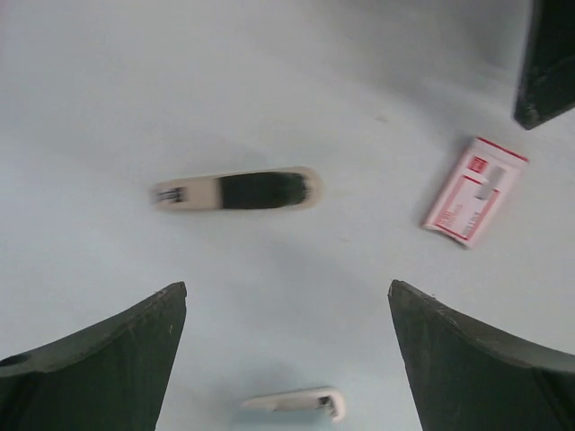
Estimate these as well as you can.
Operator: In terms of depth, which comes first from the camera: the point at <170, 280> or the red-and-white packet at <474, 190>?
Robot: the red-and-white packet at <474, 190>
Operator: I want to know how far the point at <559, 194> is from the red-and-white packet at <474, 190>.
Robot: Somewhere around 0.056 m.
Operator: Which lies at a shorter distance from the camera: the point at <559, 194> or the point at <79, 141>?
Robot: The point at <559, 194> is closer to the camera.
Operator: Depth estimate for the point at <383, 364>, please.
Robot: Around 0.307 m.
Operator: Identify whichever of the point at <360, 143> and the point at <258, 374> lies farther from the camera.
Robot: The point at <258, 374>, by depth.
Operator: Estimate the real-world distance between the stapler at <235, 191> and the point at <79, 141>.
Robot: roughly 0.217 m
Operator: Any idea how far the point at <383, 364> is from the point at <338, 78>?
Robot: They're about 0.248 m apart.
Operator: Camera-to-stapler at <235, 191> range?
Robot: About 0.293 m.
